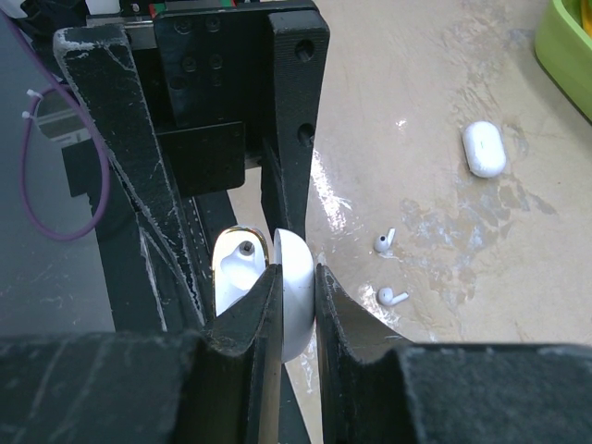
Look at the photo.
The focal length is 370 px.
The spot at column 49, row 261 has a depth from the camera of 15.3 inches.
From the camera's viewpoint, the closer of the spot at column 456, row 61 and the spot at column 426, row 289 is the spot at column 426, row 289.
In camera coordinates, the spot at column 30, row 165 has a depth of 16.5 inches.
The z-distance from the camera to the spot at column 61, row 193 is 16.1 inches.
